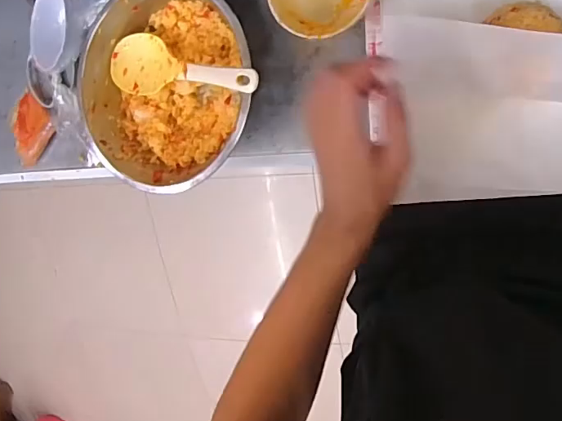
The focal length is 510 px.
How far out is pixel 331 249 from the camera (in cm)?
40.7

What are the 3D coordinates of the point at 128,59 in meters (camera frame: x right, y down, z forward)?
(-0.181, -0.159, 0.532)

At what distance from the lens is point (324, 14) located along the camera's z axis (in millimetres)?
469

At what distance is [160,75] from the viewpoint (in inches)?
20.66

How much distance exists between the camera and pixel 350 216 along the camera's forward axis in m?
0.396

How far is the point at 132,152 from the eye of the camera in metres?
0.544

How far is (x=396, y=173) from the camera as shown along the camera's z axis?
1.266 feet

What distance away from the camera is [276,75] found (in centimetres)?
53.2

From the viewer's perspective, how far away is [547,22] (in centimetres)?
37.9

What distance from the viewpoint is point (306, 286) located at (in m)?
0.398
